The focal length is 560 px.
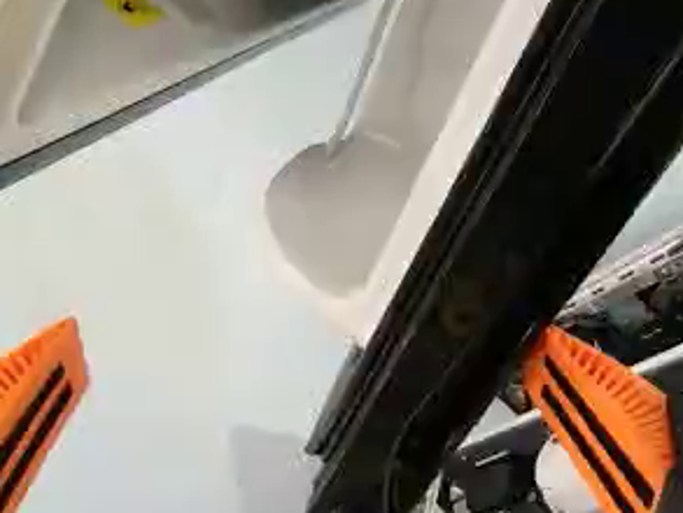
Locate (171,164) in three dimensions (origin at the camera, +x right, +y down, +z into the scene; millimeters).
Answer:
(-360, -195, 1149)

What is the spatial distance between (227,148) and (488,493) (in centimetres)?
74.5

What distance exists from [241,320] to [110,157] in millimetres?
474

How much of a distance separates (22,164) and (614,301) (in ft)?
3.01

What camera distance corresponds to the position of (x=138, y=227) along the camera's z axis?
127.0 cm

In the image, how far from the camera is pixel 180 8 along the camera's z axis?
32.0cm

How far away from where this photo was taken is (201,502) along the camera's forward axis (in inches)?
70.09

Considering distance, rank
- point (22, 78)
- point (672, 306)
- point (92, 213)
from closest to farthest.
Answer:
point (22, 78) < point (672, 306) < point (92, 213)

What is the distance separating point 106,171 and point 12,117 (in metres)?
1.13

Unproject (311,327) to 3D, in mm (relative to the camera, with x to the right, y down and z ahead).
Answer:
(-69, 155, 1253)

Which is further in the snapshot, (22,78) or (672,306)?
(672,306)

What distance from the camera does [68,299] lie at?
4.871 ft

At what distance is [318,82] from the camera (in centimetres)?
96.4

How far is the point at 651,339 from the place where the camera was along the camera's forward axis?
2.937 feet

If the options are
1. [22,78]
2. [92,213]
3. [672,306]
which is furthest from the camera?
[92,213]

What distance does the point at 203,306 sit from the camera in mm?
1329

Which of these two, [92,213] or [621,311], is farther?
[92,213]

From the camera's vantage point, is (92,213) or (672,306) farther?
(92,213)

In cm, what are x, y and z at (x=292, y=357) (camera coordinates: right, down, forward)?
(-11.6, 23.3, 131.8)

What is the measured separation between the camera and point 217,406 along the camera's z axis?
4.938ft

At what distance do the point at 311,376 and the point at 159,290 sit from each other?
0.42m

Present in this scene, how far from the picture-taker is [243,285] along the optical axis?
125.4 cm

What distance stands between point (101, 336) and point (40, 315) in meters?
0.21
